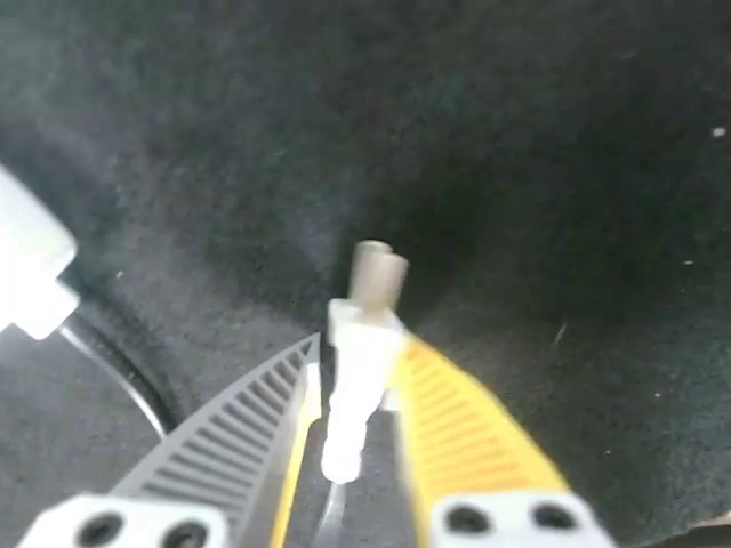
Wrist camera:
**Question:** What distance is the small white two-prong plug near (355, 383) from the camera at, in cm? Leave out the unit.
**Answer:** 11.8

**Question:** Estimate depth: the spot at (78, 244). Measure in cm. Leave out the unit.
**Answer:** 11.9

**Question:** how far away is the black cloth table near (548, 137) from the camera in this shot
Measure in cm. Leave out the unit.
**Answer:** 10.8

